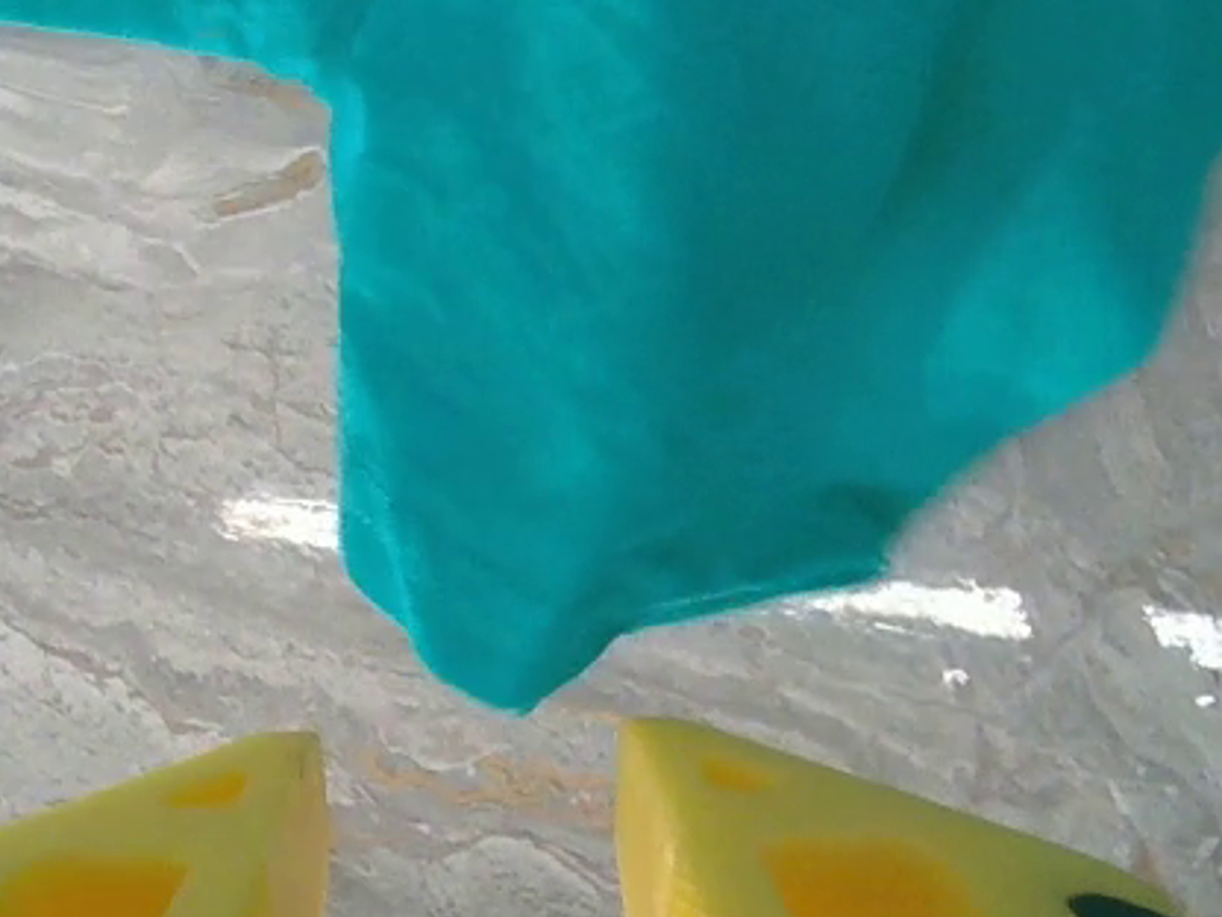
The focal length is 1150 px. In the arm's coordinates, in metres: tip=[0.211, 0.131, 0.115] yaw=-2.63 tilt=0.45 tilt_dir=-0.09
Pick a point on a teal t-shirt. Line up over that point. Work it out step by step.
Teal t-shirt: at (791, 19)
Going straight down, the gripper lands at: (694, 455)
Error right in the picture ≈ 0.013 m
Error up in the picture ≈ 0.066 m
Picture right, in the arm's axes = (cos(yaw), sin(yaw)) = (cos(-2.63), sin(-2.63)) = (-0.872, -0.490)
Picture up, in the arm's axes = (-sin(yaw), cos(yaw)) = (0.490, -0.872)
Move = error right · picture right + error up · picture up = 0.013 · (-0.872, -0.490) + 0.066 · (0.490, -0.872) = (0.021, -0.064) m
Target = tip + move = (0.211, 0.131) + (0.021, -0.064) = (0.232, 0.067) m
Length of the move = √(0.021² + (-0.064)²) = 0.067 m
Lined up to begin with (within 0.02 m)? 0.067 ≥ 0.02, so no
